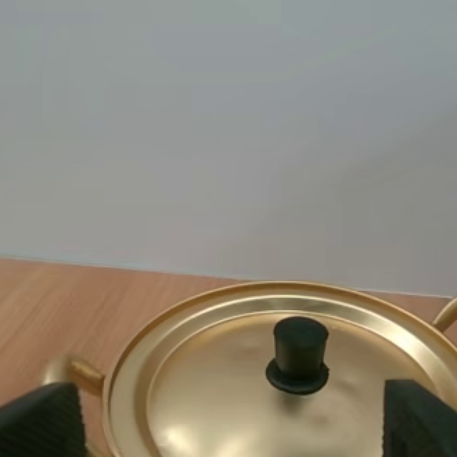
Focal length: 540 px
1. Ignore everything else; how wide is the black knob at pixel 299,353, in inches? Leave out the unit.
0.8
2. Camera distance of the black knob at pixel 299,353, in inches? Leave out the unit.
8.6
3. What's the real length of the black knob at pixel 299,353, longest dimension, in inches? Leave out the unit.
1.3
